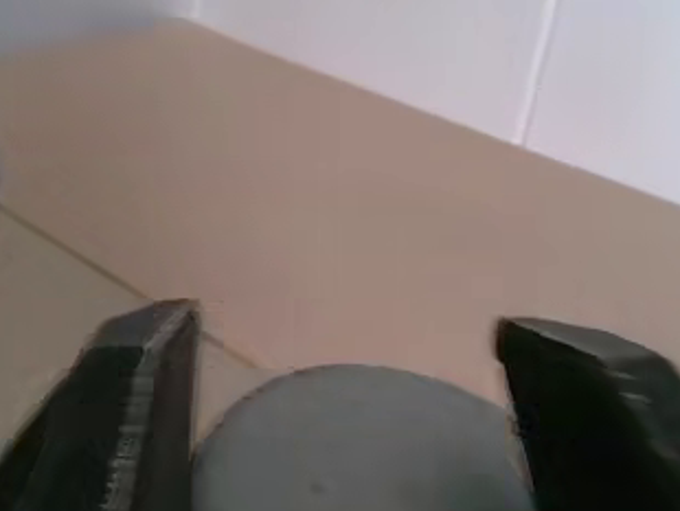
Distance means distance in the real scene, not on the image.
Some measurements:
**What's the spatial distance between pixel (593,1) and pixel (323,5)? Reply in plain English.**
About 250 millimeters apart.

**Work out how far pixel (549,163) is from pixel (154,393). Reply in plain English.**
I get 682 millimeters.

**Along the viewing direction, how far away is pixel (512,468)? Reply in plain English.**
96 millimeters, roughly.

**Estimate the distance that separates pixel (580,9) and pixel (672,413). Reply in plain English.**
Best guess: 656 millimeters.

**Range to pixel (580,9)? Reply in plain English.**
It's about 678 millimeters away.

**For this photo, is pixel (549,163) or pixel (672,413) closer to the camera? Reply in plain English.**
Pretty sure it's pixel (672,413).

